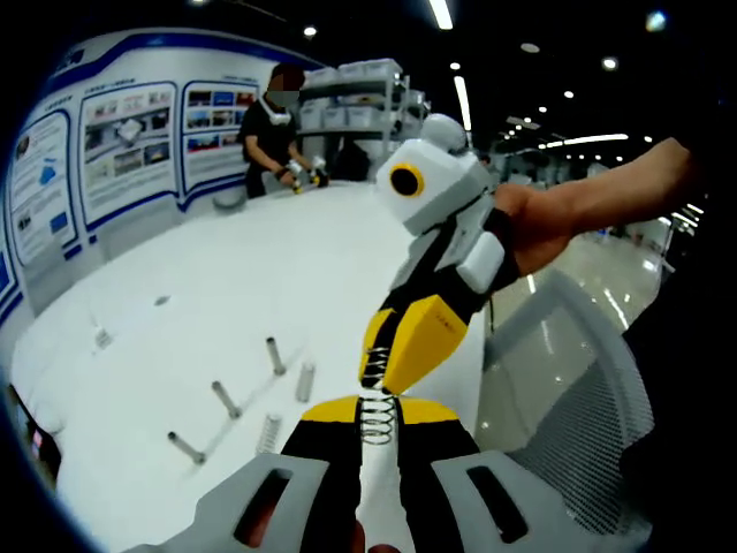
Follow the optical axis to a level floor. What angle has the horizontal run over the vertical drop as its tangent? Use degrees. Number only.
61

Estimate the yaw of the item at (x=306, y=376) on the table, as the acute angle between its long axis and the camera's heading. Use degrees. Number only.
1

